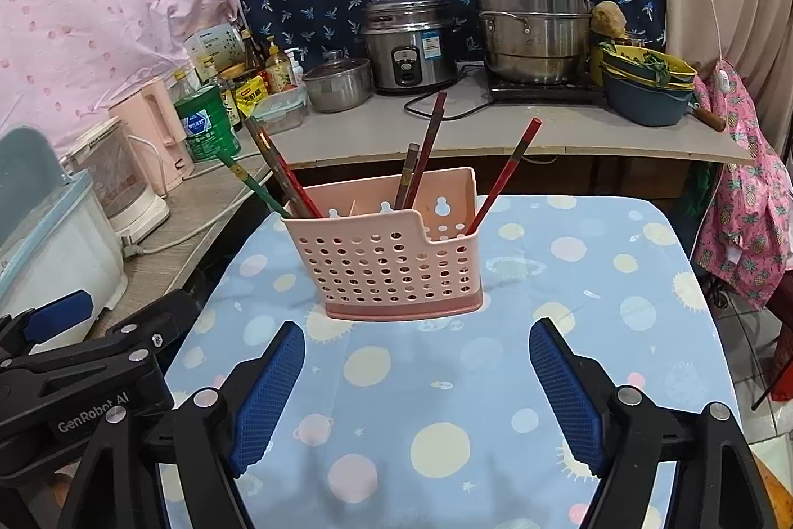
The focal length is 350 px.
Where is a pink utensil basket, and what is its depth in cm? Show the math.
Location: (375, 263)
Edges: (302, 259), (476, 239)
Size in pixels = sqrt((476 - 302)^2 + (259 - 239)^2) = 175 px
Real size: about 17.6 cm
Depth = focal length * real size / size in pixels = 350 * 17.6 / 175 = 35.2 cm
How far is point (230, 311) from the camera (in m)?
0.43
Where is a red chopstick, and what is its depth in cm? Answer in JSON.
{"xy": [516, 156], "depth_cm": 27.0}
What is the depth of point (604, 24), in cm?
67.5
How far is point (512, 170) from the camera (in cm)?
27.6
